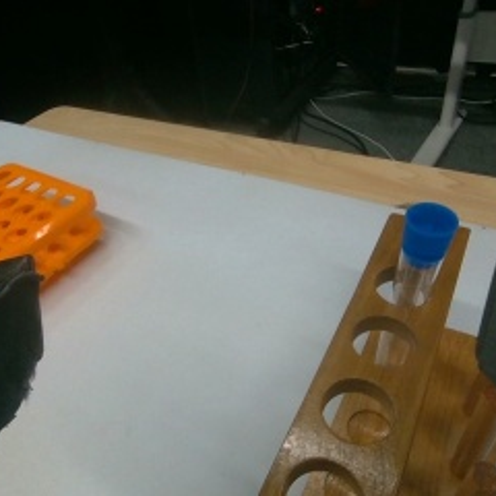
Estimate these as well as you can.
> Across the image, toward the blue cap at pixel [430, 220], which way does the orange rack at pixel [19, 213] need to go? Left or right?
right
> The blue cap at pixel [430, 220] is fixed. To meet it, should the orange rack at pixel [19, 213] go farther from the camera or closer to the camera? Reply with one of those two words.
closer
